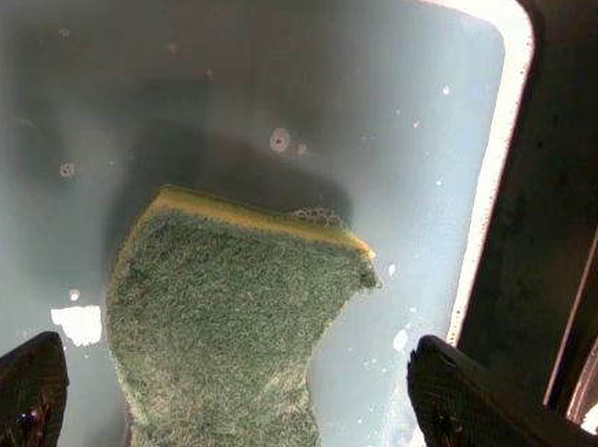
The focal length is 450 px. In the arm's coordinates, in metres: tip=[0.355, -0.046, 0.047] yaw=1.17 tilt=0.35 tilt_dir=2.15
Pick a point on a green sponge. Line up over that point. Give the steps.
Green sponge: pixel (237, 281)
Going straight down, the gripper lands at: (215, 307)
Gap right in the image ≈ 0.007 m
Gap up in the image ≈ 0.007 m
Image right, in the arm's axes = (cos(yaw), sin(yaw)) = (cos(1.17), sin(1.17)) = (0.390, 0.921)
Image up, in the arm's axes = (-sin(yaw), cos(yaw)) = (-0.921, 0.390)
Move = gap right × image right + gap up × image up = 0.007 × (0.390, 0.921) + 0.007 × (-0.921, 0.390) = (-0.004, 0.009) m
New position = tip + move = (0.355, -0.046) + (-0.004, 0.009) = (0.351, -0.037) m
Length of the move = √((-0.004)² + 0.009²) = 0.010 m
Lined up before moving (within 0.02 m)? 0.010 < 0.02, so yes
